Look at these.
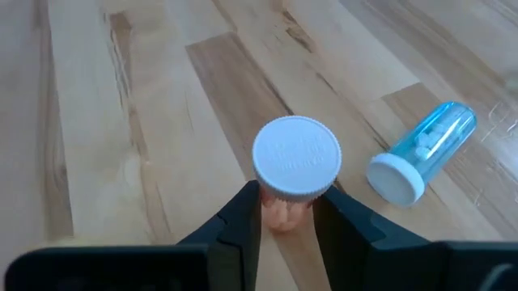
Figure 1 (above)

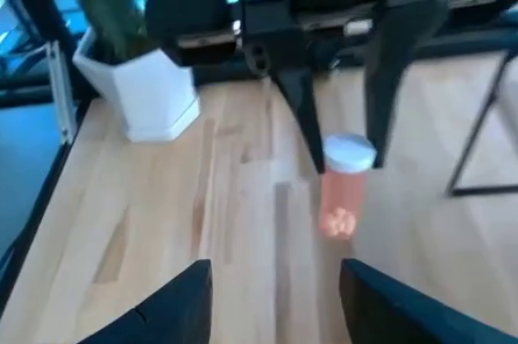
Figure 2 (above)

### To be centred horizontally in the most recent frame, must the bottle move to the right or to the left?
Left.

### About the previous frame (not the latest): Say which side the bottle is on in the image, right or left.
Right.

